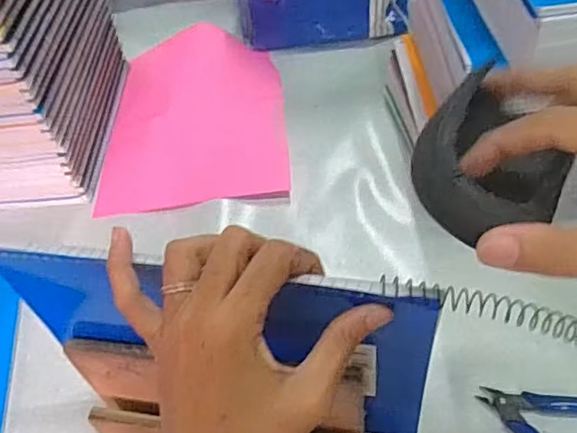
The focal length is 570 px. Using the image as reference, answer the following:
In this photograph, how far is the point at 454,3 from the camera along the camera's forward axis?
19.01 inches

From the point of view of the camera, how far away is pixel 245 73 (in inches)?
27.03

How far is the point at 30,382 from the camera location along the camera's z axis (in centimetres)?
48.5

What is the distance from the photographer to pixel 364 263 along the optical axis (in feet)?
1.746

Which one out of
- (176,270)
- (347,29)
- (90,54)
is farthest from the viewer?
(347,29)

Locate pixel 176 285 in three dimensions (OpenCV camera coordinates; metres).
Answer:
(-0.056, 0.035, 0.286)

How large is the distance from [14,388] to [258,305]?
0.326 meters

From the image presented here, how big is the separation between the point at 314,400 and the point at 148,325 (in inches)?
3.72

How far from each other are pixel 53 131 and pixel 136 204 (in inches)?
4.29

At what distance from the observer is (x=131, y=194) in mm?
618

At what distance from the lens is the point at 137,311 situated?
0.293 m

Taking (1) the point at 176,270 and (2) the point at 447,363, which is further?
(2) the point at 447,363

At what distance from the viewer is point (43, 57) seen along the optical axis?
1.750ft

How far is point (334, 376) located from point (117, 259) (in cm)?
12.4

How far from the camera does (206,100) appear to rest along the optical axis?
67.5 centimetres

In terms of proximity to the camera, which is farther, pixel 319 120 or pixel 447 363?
pixel 319 120

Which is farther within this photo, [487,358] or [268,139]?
[268,139]

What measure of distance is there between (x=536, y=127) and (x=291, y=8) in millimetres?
515

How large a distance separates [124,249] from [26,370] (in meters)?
0.267

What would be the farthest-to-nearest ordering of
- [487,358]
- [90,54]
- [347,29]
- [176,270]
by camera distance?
[347,29] > [90,54] > [487,358] > [176,270]

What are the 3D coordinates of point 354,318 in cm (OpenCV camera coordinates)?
(3.3, 5.0, 27.8)

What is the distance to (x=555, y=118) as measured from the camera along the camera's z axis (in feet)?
0.748

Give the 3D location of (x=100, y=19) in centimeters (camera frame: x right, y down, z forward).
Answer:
(-21.3, -22.2, 66.7)
